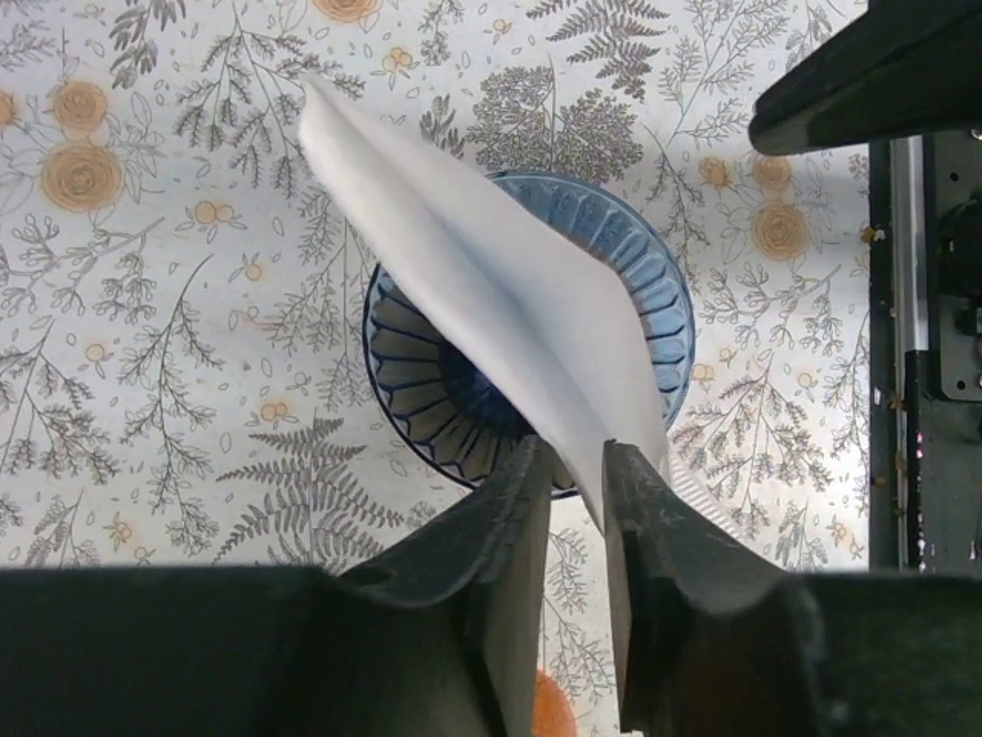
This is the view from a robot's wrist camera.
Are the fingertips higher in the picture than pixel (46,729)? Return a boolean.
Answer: True
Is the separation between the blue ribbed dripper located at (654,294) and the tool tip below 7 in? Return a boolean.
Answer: True
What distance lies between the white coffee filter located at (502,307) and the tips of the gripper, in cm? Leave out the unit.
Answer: 3.7
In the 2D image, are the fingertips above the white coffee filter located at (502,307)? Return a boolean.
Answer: False
